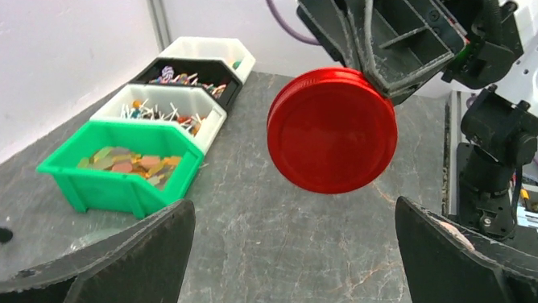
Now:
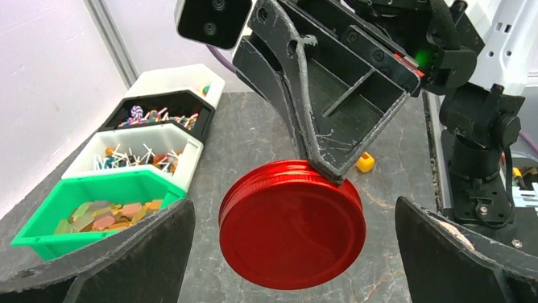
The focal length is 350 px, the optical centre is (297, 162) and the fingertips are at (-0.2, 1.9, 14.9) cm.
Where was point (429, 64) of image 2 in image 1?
[468, 53]
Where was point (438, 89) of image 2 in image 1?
[470, 81]
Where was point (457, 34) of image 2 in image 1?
[501, 30]
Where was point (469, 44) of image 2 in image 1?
[509, 45]
